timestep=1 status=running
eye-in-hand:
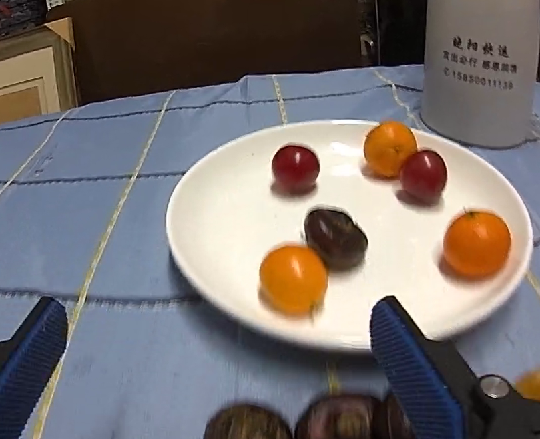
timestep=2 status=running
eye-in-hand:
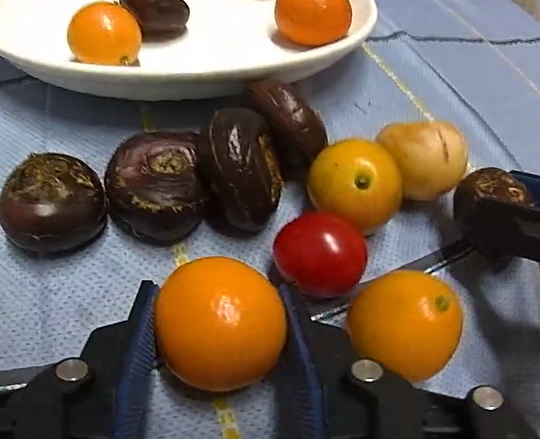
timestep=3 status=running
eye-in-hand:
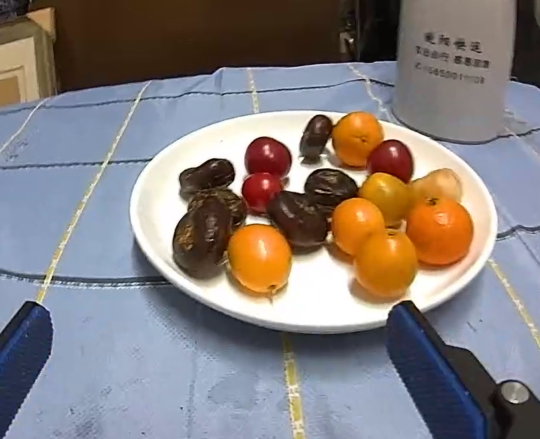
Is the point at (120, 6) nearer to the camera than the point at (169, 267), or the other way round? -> point at (169, 267)
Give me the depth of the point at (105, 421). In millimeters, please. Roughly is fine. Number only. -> 175
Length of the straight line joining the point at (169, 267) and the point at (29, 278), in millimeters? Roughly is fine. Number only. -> 122
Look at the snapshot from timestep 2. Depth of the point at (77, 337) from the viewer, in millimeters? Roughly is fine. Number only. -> 119
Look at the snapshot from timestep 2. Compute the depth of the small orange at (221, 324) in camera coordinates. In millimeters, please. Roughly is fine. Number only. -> 95
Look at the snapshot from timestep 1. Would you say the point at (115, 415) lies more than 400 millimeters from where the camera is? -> no
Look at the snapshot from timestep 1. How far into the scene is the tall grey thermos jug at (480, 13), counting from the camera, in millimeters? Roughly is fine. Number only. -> 329
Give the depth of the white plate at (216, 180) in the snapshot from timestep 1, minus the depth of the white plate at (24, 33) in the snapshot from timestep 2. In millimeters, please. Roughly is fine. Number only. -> 131
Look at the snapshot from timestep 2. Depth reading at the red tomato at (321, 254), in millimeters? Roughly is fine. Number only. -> 126
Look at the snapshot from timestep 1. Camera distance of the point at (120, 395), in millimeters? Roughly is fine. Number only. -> 199
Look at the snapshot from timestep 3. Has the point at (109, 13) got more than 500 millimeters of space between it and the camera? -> yes
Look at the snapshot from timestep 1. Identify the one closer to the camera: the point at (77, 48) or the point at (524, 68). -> point at (524, 68)
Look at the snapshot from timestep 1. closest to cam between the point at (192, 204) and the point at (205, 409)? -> point at (205, 409)
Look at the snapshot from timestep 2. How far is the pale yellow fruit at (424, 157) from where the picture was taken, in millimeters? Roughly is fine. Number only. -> 150
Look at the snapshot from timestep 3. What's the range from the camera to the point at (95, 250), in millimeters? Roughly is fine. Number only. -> 280
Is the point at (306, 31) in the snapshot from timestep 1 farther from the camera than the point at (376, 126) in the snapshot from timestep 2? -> yes
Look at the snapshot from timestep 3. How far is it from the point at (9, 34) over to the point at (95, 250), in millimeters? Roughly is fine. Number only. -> 1020
